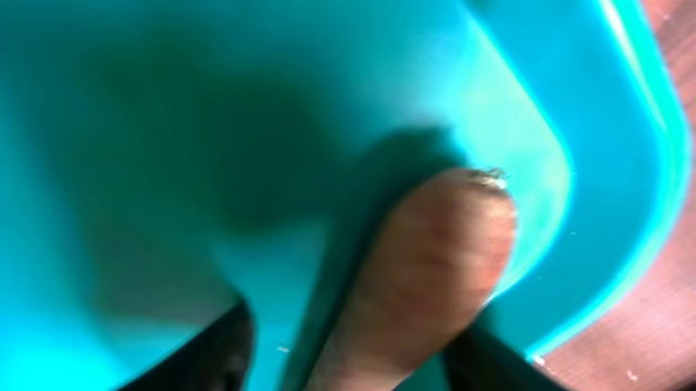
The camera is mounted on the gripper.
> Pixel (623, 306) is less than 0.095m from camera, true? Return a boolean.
False
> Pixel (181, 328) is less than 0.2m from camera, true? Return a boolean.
True
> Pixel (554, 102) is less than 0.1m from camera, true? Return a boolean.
True
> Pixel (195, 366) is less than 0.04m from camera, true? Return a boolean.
False
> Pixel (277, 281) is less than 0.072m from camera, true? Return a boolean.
False
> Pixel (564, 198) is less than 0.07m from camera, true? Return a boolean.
False
